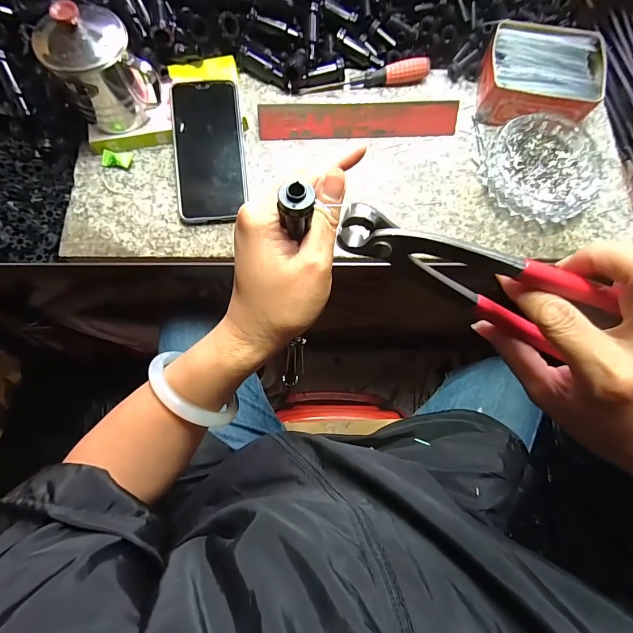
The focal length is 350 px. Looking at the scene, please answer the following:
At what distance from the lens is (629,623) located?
196mm

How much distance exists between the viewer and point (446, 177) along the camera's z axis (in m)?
0.41

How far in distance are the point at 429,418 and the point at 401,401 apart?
0.63 metres

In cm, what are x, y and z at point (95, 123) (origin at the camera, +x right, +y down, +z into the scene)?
(-25.1, -21.8, 39.7)

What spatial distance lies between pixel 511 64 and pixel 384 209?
222mm

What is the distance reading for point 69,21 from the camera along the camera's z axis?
1.042 feet

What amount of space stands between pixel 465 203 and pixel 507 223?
51 mm

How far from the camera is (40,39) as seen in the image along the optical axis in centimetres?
33.0

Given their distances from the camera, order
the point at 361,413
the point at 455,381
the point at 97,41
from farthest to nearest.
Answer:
the point at 361,413 > the point at 455,381 > the point at 97,41

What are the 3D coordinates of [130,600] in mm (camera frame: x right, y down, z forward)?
(-106, 162, 199)

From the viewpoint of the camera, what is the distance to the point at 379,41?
44.3 cm

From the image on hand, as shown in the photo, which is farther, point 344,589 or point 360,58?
point 360,58

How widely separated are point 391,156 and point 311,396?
0.69 metres

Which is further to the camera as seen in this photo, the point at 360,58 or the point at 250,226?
the point at 360,58

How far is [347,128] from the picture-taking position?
1.357 ft

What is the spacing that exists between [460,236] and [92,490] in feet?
1.31

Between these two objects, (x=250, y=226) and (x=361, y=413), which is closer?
(x=250, y=226)

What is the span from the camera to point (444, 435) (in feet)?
1.69

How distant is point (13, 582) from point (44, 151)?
43.4cm

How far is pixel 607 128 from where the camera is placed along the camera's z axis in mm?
430

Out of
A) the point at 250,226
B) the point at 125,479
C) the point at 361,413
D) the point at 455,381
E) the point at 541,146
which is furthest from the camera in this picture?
the point at 361,413

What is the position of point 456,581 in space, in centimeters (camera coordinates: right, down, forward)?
(9.2, 17.4, 23.0)

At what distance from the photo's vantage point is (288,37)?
0.44m
